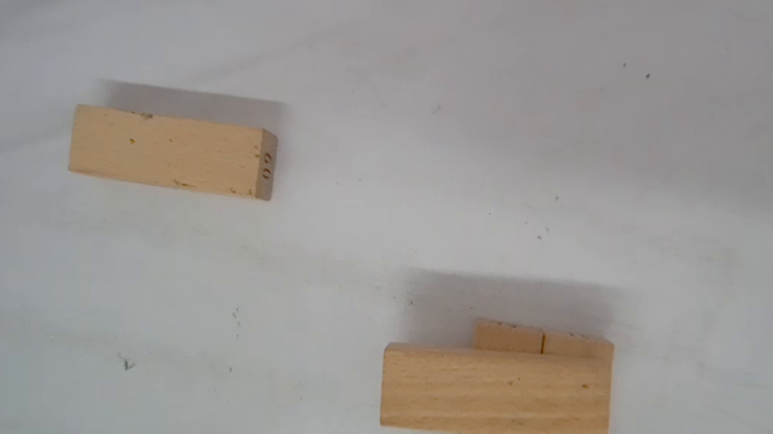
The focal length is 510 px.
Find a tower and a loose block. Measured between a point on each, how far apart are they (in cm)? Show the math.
Tower: pixel (494, 392), depth ≈ 16.7 cm
Loose block: pixel (173, 149), depth ≈ 19.1 cm
Offset in the image plane ≈ 14.2 cm
Depth offset = 19.1 − 16.7 = 2.4 cm
Straight-line distance = √(offset in the image plane² + depth offset²) = √(14.2² + 2.4²) = 14.4 cm
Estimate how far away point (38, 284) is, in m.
0.210
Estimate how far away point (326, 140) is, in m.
0.201
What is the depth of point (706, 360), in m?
0.190
